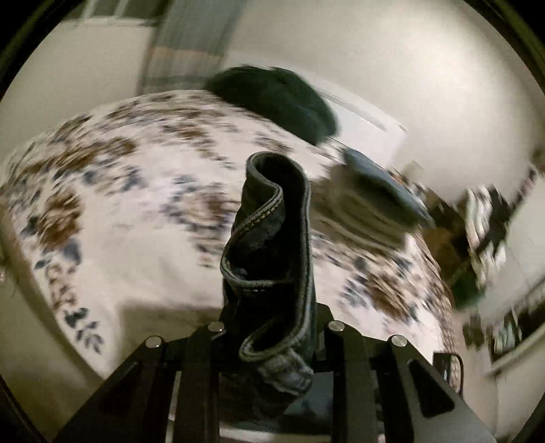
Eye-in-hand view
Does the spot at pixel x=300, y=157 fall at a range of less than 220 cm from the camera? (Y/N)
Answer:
Y.
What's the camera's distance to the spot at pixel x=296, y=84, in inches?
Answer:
51.2 in.
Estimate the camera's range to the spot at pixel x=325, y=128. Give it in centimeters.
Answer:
142.0 cm.
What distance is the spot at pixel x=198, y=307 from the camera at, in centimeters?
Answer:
34.4 cm.
